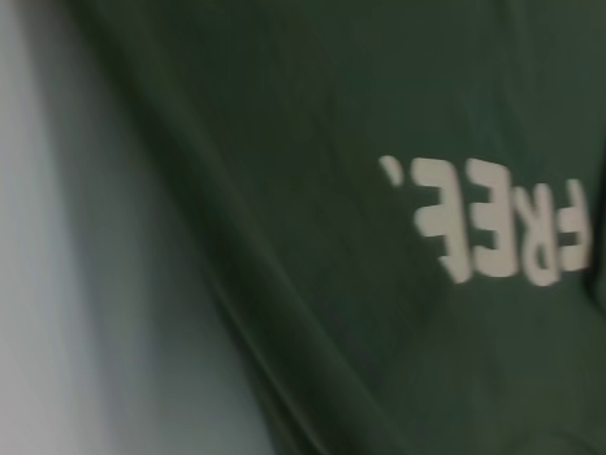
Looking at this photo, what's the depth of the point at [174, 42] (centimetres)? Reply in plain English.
The camera is 24.7 centimetres from the point at [174, 42].
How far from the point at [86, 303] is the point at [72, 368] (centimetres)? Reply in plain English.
Straight line: 1.8 centimetres.
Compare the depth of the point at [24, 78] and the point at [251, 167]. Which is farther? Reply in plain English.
The point at [251, 167], it's more distant.
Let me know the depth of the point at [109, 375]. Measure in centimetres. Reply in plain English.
I'd estimate 21.4 centimetres.
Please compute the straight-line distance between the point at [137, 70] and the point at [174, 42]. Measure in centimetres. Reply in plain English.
It comes to 2.3 centimetres.
